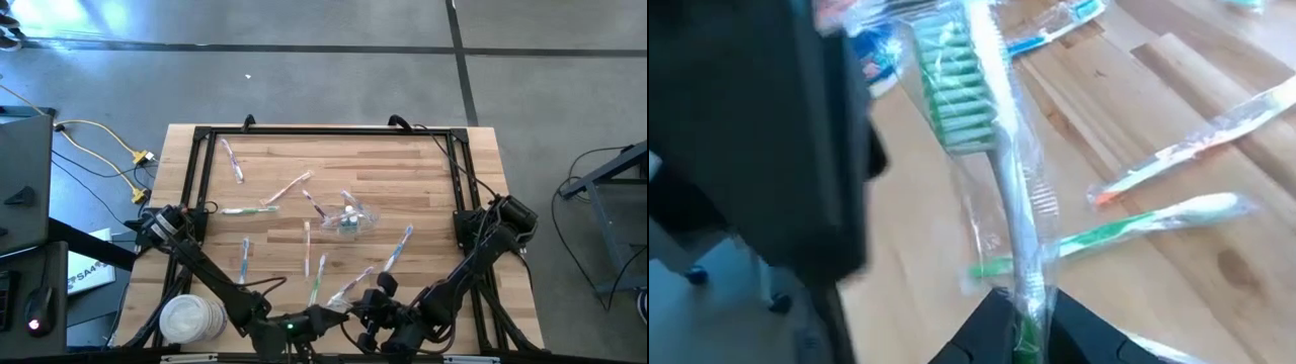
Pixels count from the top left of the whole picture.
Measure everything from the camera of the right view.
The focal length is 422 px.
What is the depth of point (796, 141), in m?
0.070
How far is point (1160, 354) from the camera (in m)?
0.245
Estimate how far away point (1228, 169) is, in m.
0.304
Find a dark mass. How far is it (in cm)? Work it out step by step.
Position in the image: (723, 126)
Edges: (673, 167), (821, 36)
Size in the image = sqrt((821 - 673)^2 + (167 - 36)^2) = 198 px
Physical size: about 3.4 cm
Distance = focal length * physical size / size in the image = 422 * 3.4 / 198 = 7.2 cm
